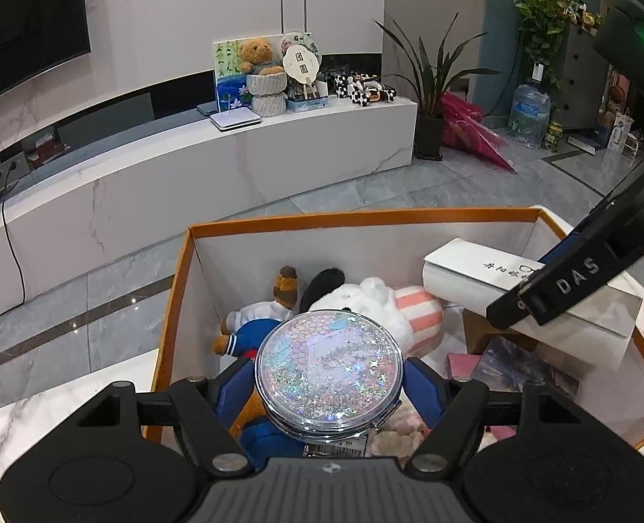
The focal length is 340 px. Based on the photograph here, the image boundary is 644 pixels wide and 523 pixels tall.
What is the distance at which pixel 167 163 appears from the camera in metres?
0.943

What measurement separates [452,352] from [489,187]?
51.90 inches

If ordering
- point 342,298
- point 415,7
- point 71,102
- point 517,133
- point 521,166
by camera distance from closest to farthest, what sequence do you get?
point 342,298 < point 71,102 < point 415,7 < point 521,166 < point 517,133

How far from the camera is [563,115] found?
5.925 ft

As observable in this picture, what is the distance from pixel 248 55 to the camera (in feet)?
3.297

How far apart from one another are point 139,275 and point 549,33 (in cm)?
247.6

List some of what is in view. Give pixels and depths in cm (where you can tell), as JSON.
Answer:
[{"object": "round glittery compact mirror", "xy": [329, 366]}, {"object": "white glasses case", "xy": [466, 274]}, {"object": "potted plant", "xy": [430, 97], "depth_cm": 136.2}, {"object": "pink striped outfit", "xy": [422, 317], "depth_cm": 23.8}, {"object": "low white cabinet", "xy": [238, 161], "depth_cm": 106.9}, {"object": "orange-rimmed box", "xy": [179, 297], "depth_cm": 18.8}]

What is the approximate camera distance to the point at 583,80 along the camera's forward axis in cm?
170.6

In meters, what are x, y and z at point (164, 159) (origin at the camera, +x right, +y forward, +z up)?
(-0.482, 0.931, 0.317)

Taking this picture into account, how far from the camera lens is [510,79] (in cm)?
181.4

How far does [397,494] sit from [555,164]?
2.218 m

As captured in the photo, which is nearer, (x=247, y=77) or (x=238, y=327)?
(x=238, y=327)

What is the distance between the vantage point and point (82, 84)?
2.695ft

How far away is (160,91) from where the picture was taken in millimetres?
1038

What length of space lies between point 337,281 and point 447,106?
151.0 centimetres

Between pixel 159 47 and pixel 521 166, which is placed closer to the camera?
pixel 159 47

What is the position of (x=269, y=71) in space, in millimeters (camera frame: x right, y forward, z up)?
(-180, 1021, 650)

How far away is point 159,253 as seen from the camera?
1.033 metres
